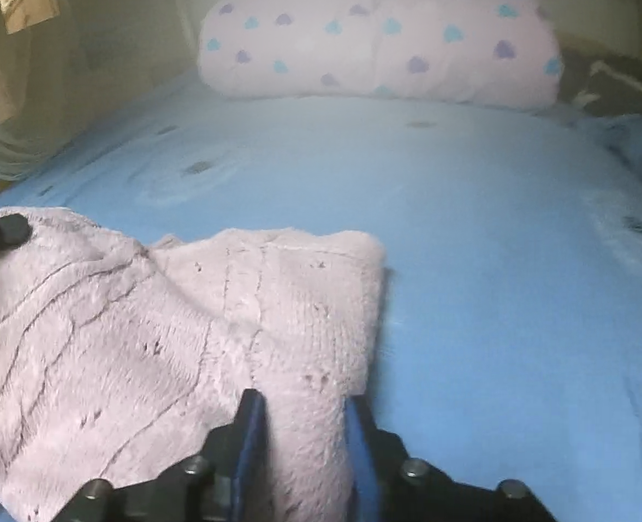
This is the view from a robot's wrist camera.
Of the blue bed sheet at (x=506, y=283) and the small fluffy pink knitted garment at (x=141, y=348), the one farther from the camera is the blue bed sheet.
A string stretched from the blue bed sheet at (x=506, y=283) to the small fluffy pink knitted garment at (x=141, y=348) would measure 22.7 cm.
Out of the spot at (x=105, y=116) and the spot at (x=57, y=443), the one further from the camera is the spot at (x=105, y=116).
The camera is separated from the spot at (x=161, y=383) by 11.5 cm.
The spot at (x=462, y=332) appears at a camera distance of 18.4 cm.
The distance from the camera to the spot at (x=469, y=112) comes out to 56.8 cm.
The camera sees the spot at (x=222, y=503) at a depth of 5.7 cm.
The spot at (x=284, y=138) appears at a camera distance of 49.1 cm.
